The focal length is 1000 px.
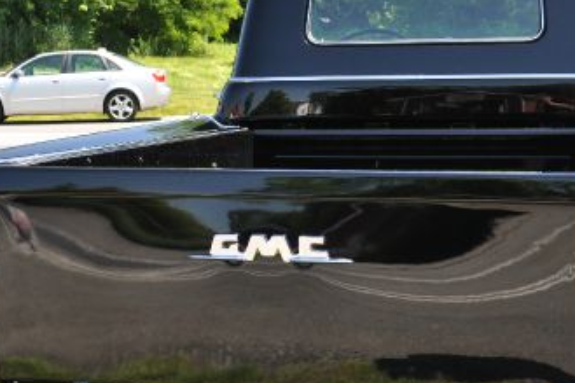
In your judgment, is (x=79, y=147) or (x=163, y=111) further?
(x=163, y=111)

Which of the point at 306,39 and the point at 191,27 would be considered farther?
the point at 191,27

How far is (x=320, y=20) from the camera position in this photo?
447 cm

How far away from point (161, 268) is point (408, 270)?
0.64 m

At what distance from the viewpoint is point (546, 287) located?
91.1 inches

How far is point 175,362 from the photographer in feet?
8.46

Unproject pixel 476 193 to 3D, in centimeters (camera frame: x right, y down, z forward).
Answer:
(44, 0, 232)

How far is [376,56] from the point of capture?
4279 mm

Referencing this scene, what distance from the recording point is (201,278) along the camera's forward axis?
2537 millimetres

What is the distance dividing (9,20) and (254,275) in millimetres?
32524

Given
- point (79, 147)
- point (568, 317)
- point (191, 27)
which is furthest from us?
point (191, 27)

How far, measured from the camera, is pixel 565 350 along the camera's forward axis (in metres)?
2.32

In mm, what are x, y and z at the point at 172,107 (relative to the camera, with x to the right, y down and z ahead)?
(-2645, -1917, 23213)

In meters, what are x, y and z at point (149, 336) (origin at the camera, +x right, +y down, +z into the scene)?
(-0.36, 0.38, 2.59)

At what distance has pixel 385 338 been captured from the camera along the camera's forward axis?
242cm

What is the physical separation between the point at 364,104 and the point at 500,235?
1903 millimetres

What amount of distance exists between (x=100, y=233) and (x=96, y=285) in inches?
5.6

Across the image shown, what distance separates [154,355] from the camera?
2.59 metres

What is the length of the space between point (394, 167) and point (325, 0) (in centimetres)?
85

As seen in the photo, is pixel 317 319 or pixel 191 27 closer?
pixel 317 319

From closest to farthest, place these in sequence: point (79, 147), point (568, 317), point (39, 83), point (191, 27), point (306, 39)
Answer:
point (568, 317) < point (79, 147) < point (306, 39) < point (39, 83) < point (191, 27)

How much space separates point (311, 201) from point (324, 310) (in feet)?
0.89

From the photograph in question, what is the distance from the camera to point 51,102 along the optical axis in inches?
783
